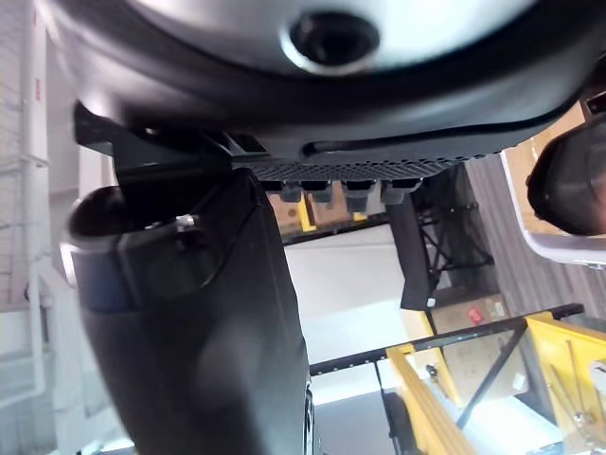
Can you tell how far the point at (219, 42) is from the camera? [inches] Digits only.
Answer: 1.6
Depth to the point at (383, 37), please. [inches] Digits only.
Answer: 1.6
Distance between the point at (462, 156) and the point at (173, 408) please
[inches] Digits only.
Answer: 3.4
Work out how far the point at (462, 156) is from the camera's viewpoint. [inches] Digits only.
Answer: 2.9
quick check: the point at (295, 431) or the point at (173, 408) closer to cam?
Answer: point at (173, 408)
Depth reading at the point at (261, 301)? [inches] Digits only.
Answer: 2.6
